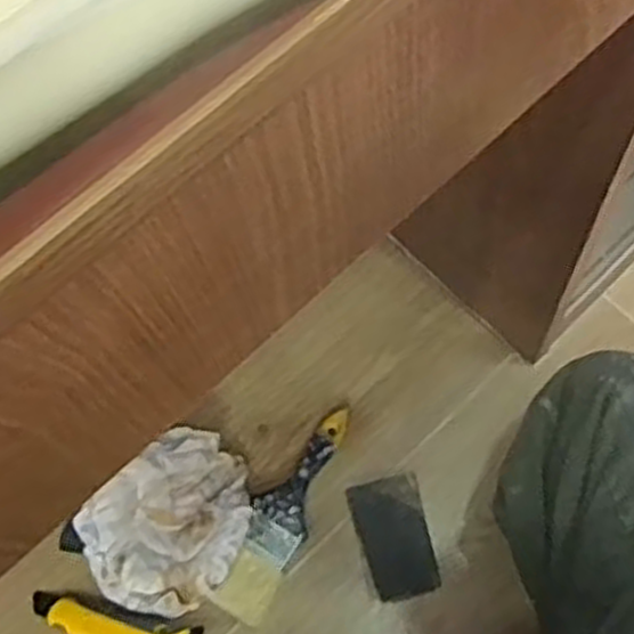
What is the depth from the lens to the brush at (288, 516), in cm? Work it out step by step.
Opposite edges: (334, 408), (242, 623)
Physical span across the view ≈ 23.1 cm
Apparent span = √((334 - 242)² + (623 - 408)²) = 234 px
Focal length ≈ 910 px
Depth = focal length × physical span / apparent span = 910 × 23.1 / 234 = 89.8 cm
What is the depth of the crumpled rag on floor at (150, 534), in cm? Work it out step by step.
Opposite edges: (99, 592), (243, 459)
Physical span across the view ≈ 19.0 cm
Apparent span = √((243 - 99)² + (592 - 459)²) = 196 px
Depth = focal length × physical span / apparent span = 910 × 19.0 / 196 = 88.2 cm
